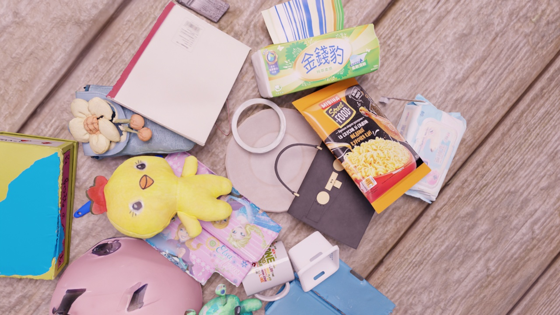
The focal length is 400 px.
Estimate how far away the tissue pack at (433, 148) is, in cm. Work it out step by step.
Edge pixels: (442, 110), (407, 195)
True size across the line of sight ≈ 17.1 cm
Size in pixels = sqrt((442 - 407)^2 + (195 - 110)^2) = 92 px
Depth = focal length * true size / size in pixels = 400 * 17.1 / 92 = 74.3 cm
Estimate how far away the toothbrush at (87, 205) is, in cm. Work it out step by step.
Edge pixels: (73, 217), (162, 153)
True size across the line of sight ≈ 18.6 cm
Size in pixels = sqrt((162 - 73)^2 + (217 - 153)^2) = 110 px
Depth = focal length * true size / size in pixels = 400 * 18.6 / 110 = 67.6 cm
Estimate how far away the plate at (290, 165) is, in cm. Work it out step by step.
Edge pixels: (295, 109), (249, 200)
True size across the line of sight ≈ 18.4 cm
Size in pixels = sqrt((295 - 249)^2 + (200 - 109)^2) = 102 px
Depth = focal length * true size / size in pixels = 400 * 18.4 / 102 = 72.2 cm
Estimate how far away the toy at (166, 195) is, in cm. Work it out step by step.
Edge pixels: (86, 191), (231, 191)
True size across the line of sight ≈ 22.2 cm
Size in pixels = 231 - 86 = 145 px
Depth = focal length * true size / size in pixels = 400 * 22.2 / 145 = 61.2 cm
